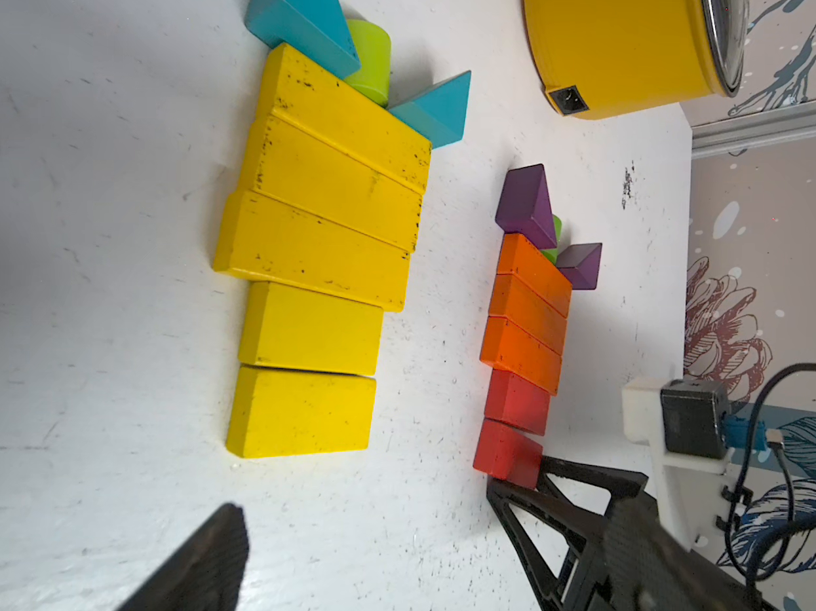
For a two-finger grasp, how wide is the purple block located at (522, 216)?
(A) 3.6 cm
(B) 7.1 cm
A
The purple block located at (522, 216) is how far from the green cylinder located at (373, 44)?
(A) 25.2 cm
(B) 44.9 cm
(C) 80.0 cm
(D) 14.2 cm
D
